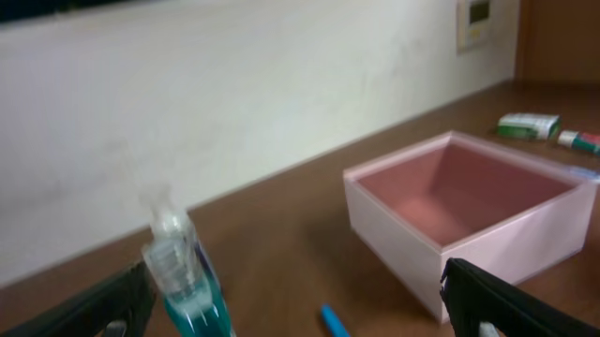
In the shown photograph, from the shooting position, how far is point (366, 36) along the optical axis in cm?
68.3

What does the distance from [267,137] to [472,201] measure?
40.7cm

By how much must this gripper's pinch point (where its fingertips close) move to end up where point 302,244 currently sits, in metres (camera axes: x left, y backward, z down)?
(-0.002, -0.356, 0.079)

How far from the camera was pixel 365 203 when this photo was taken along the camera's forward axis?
382 mm

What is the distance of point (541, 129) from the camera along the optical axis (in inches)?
22.36

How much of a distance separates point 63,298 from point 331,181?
48.3cm

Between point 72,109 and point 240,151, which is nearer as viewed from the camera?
point 72,109

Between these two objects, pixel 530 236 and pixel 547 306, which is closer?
pixel 547 306

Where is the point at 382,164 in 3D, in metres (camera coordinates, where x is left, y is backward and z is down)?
(-0.115, -0.436, -0.007)

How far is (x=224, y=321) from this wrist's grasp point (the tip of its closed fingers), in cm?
15.4

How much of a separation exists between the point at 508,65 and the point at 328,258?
90.1 cm

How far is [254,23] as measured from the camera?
0.57 m

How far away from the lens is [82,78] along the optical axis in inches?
19.26

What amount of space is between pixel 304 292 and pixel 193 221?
0.31 m

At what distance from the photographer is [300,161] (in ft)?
2.35

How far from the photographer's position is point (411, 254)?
1.014 feet

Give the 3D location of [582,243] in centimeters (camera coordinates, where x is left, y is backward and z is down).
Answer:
(-30.9, -33.1, 8.2)

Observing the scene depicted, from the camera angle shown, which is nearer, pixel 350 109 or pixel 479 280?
pixel 479 280

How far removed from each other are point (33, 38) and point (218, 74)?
27.5cm

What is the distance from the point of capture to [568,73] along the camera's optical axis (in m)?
0.82

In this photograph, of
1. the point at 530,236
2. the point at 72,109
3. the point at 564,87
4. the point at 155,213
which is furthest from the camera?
the point at 564,87

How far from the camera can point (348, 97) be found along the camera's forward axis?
28.20 inches

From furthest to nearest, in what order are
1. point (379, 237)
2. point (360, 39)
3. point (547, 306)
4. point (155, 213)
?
1. point (360, 39)
2. point (155, 213)
3. point (379, 237)
4. point (547, 306)

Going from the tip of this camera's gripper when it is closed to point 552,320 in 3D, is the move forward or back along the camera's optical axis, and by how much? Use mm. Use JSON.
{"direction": "back", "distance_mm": 37}

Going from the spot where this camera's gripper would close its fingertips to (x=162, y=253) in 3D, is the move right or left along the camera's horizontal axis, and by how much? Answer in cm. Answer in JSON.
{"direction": "left", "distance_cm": 9.2}

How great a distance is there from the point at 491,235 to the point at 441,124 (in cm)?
53.5

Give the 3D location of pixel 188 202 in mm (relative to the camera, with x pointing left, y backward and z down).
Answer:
(234, -632, 70)
